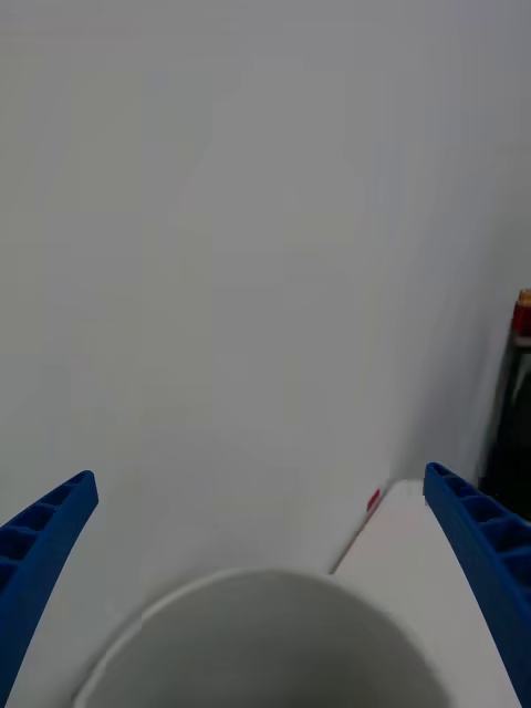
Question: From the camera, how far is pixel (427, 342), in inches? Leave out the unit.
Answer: 23.4

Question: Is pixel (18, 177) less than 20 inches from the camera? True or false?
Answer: True

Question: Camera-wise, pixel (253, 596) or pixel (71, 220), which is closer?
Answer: pixel (71, 220)

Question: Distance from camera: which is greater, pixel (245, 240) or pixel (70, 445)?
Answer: pixel (245, 240)

